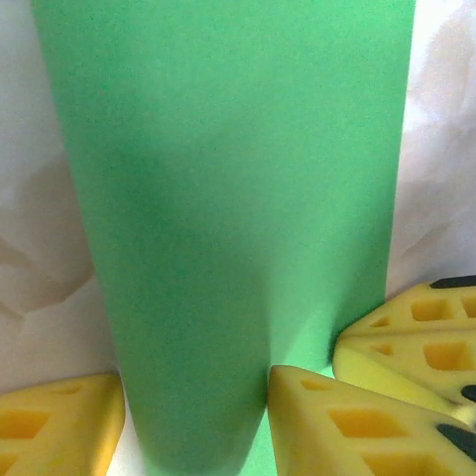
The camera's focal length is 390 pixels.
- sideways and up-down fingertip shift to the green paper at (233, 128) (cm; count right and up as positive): (0.8, 5.8)
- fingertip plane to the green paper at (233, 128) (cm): 0.9
